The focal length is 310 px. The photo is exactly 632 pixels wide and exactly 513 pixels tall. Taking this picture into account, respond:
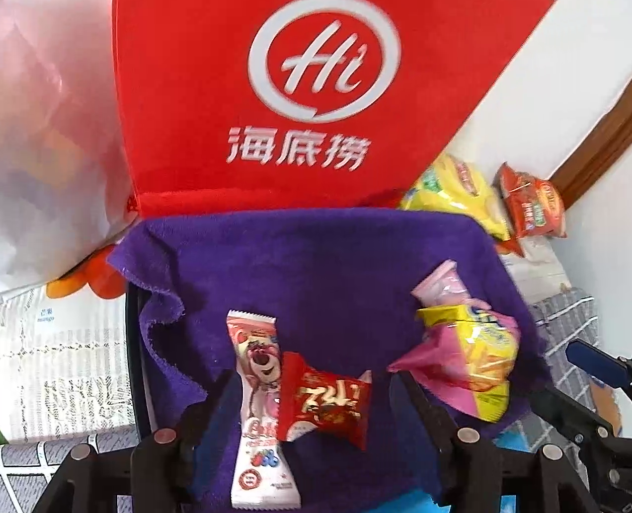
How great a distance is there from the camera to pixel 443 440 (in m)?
0.067

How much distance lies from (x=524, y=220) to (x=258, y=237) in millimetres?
403

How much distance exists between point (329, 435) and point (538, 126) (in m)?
0.513

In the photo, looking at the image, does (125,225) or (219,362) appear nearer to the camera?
(219,362)

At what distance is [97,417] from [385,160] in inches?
10.67

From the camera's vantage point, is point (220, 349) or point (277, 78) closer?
point (277, 78)

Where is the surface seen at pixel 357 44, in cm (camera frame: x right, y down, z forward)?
(2.2, -11.8, 13.7)

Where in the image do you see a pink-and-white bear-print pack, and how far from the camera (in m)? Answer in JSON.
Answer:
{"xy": [257, 365], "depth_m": 0.167}

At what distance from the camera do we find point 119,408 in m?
0.148

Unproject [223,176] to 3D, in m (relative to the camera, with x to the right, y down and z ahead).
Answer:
(-0.063, -0.056, 0.198)

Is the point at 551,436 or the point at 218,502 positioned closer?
the point at 218,502

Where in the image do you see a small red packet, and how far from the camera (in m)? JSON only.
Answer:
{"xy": [327, 405], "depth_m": 0.162}

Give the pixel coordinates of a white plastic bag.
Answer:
[14,142]

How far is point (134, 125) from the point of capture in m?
0.142

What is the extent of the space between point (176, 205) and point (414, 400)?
19.6 centimetres

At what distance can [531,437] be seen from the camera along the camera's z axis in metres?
0.210

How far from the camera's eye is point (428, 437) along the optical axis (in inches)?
2.74

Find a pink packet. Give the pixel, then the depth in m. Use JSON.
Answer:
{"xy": [436, 360], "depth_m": 0.181}

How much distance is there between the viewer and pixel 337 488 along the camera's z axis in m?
0.142

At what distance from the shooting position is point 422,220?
0.283 metres

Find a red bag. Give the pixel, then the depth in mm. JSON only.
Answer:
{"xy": [312, 77], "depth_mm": 152}

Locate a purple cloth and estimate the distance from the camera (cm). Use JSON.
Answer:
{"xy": [322, 261], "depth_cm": 25.1}

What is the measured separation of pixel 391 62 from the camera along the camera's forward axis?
0.149 meters
